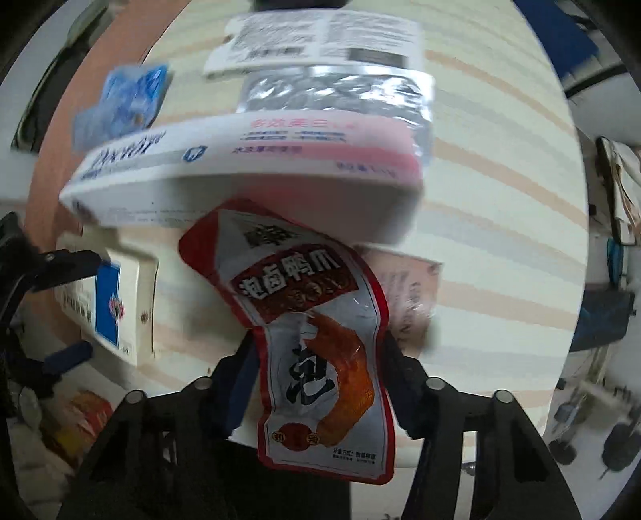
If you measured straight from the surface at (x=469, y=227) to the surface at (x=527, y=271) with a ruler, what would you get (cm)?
5.5 centimeters.
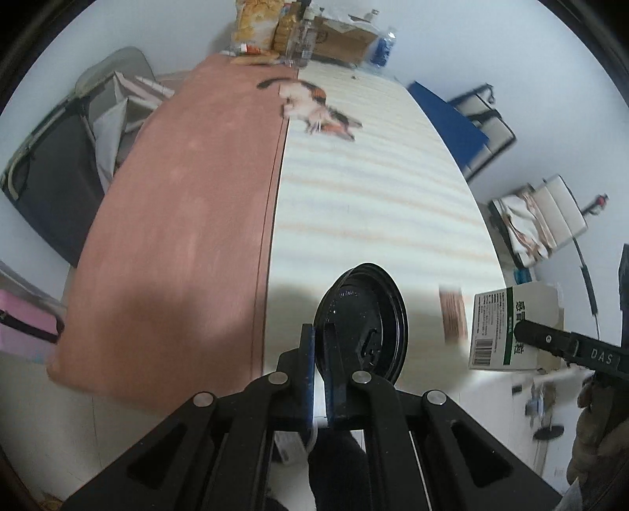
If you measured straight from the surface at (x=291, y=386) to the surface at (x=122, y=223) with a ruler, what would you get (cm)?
35.3 centimeters.
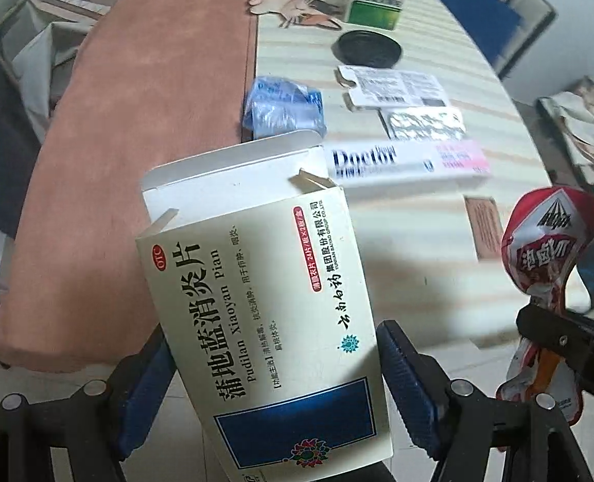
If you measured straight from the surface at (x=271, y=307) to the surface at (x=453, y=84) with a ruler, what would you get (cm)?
48.1 centimeters.
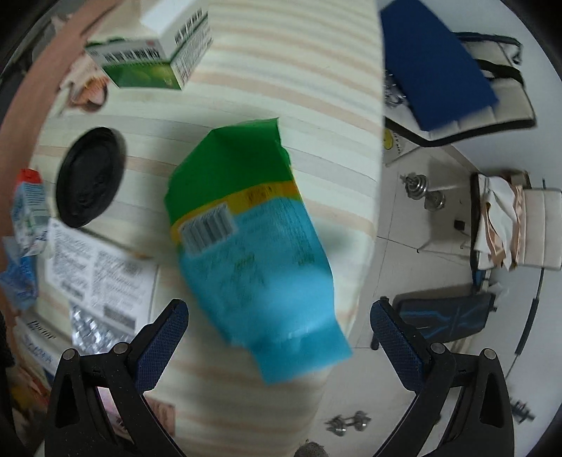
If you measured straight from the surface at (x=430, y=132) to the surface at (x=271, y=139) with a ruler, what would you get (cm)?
69.7 centimeters.
